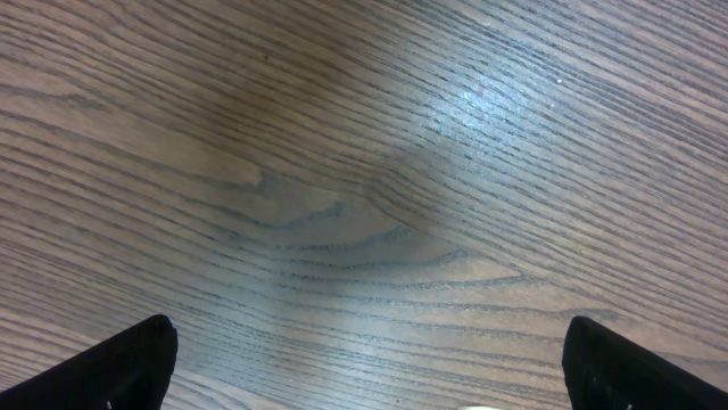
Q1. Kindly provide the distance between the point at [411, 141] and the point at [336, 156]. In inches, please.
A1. 1.3 in.

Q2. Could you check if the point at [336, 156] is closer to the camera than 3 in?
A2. Nope.

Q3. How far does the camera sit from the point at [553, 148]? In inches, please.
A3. 6.4 in.

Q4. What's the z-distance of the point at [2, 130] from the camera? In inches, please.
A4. 6.4 in.

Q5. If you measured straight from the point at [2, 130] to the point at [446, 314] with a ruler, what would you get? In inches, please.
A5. 8.8 in.

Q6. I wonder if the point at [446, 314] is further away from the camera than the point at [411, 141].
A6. Yep.

